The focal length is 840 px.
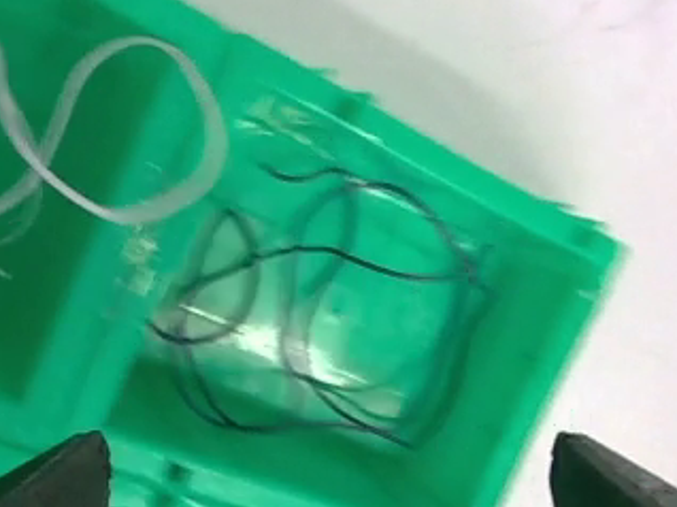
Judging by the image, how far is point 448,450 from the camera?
32.7 centimetres

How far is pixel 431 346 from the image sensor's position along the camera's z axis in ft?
1.10

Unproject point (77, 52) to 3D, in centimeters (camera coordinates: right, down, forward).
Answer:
(-8.3, -6.3, 27.5)

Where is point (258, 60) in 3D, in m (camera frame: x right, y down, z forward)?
(-0.021, -0.049, 0.224)

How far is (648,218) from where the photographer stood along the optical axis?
0.37 meters

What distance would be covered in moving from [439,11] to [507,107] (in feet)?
0.15

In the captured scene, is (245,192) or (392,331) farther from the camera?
(392,331)

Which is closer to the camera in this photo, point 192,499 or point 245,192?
point 192,499

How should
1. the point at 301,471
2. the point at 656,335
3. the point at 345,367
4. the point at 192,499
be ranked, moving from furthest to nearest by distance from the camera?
the point at 656,335, the point at 345,367, the point at 301,471, the point at 192,499

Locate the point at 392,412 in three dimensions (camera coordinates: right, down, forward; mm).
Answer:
(22, 64, 334)

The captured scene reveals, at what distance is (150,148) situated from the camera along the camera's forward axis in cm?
21.5

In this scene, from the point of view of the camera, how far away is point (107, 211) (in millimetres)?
212

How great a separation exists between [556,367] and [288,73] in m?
0.15

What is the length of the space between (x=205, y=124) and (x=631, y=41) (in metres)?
0.21

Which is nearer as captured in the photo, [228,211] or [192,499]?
[192,499]

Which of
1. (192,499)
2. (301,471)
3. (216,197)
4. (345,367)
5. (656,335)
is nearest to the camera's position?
(192,499)

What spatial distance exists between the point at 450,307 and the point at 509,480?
72mm

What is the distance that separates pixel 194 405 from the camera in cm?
28.9

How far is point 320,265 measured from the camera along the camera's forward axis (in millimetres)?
315

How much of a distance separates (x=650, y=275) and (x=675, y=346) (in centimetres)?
3.9

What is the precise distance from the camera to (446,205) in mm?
291

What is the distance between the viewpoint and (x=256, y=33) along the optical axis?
0.979 feet

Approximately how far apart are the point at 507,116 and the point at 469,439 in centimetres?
12.8
